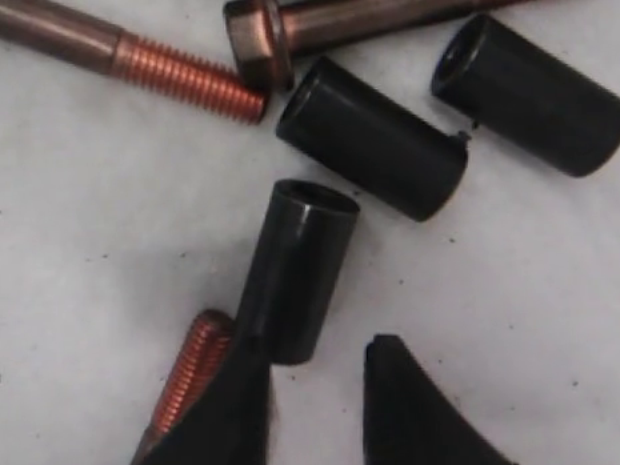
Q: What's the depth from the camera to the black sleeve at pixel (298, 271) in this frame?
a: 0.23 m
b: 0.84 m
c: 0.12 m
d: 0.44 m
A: c
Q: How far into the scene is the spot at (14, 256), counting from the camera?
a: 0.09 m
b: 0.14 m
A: b
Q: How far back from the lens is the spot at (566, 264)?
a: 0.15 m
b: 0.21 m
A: a
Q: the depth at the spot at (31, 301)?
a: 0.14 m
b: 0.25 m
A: a
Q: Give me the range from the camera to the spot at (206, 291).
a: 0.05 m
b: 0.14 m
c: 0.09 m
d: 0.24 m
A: b
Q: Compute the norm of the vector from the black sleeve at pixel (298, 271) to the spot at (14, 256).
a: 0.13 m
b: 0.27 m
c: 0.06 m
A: c
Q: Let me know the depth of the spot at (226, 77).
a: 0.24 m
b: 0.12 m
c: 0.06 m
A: b
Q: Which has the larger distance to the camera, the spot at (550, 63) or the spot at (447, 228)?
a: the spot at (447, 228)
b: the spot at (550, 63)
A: a
